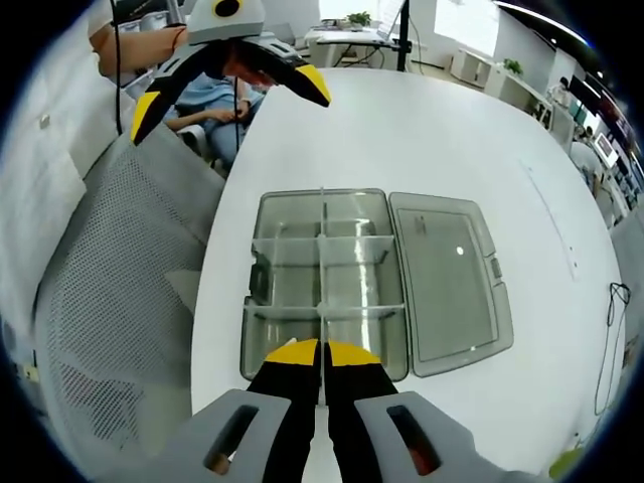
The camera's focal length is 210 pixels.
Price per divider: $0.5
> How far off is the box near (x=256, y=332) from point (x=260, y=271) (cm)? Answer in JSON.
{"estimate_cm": 4.9}
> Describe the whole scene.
A clear gray plastic container with compartments sits open on a white table, its lid lying flat to the right. A gripper with yellow-tipped black fingers reaches in from the bottom, and another similar gripper is at the upper left. Behind the table is a bright office with people, desks and some green plants.
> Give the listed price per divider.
The listed price per divider is $0.5.
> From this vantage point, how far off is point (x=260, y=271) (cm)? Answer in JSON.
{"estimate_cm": 16.5}
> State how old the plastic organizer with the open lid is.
The photo can't show how old the organizer is, so I can't tell.
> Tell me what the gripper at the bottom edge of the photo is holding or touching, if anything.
Its yellow-tipped fingers are together at the near edge of the clear divided container, but I can't tell whether they're gripping or touching anything.
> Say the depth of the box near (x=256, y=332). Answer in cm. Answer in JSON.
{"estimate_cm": 15.2}
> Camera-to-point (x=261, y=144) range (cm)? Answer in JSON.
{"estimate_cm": 30.5}
